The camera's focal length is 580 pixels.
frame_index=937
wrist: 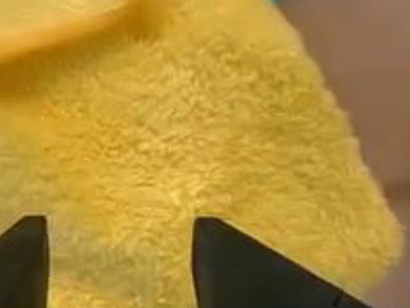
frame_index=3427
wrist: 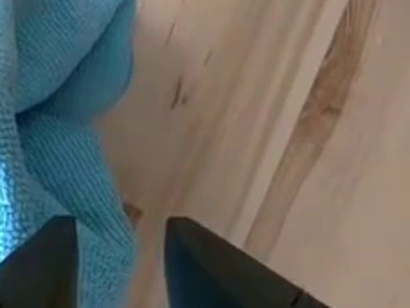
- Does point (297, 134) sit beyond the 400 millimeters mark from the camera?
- Nope
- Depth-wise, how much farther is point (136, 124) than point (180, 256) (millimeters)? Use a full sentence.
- Behind point (180, 256), at a greater camera distance, sits point (136, 124), by 151 millimeters.
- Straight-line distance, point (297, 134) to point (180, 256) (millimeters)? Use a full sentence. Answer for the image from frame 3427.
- A straight line from point (297, 134) to point (180, 256) would be 174 millimeters long.
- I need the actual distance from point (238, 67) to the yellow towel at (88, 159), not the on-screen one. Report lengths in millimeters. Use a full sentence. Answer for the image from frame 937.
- The estimated distance from the yellow towel at (88, 159) to point (238, 67) is 44 millimeters.
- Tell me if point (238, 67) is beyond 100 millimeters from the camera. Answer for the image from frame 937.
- Yep
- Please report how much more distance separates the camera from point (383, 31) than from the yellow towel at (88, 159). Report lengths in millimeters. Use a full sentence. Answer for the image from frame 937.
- The depth of point (383, 31) exceeds that of the yellow towel at (88, 159) by 70 millimeters.
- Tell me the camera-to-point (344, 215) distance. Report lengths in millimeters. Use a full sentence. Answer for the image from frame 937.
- Point (344, 215) lies at roughly 165 millimeters from the camera.
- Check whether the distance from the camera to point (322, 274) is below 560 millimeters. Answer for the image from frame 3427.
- Yep
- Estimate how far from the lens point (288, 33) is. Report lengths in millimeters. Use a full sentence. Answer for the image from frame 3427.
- The estimated depth of point (288, 33) from the camera is 258 millimeters.
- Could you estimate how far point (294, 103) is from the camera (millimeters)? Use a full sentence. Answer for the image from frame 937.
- The camera is separated from point (294, 103) by 153 millimeters.
